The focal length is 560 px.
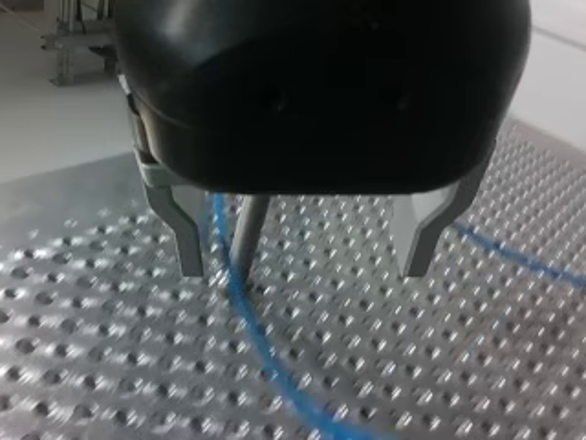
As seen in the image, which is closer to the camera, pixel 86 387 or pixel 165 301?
pixel 86 387

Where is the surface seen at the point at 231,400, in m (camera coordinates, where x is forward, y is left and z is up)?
(0.222, 0.025, -0.073)

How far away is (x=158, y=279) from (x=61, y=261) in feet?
0.153

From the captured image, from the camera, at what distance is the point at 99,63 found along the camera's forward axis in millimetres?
2093

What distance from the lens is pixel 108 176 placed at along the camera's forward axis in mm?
332

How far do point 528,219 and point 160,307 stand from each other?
305 mm

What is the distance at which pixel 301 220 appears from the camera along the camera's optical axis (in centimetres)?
34.7

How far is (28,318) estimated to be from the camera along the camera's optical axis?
228 millimetres

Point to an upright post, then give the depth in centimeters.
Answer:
[249, 228], 25.4 centimeters

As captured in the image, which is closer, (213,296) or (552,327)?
(213,296)

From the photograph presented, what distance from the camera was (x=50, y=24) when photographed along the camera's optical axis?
2378 mm

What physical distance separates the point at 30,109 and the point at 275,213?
1648 millimetres

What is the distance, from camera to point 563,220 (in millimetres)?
447

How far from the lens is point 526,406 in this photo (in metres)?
0.265

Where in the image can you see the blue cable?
[257, 325]

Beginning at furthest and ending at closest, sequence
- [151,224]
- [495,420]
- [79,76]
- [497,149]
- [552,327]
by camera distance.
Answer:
1. [79,76]
2. [497,149]
3. [552,327]
4. [151,224]
5. [495,420]

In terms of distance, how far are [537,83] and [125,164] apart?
0.901 metres

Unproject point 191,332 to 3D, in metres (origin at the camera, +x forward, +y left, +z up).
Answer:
(0.247, 0.046, -0.051)

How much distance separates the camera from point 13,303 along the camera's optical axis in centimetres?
23.3
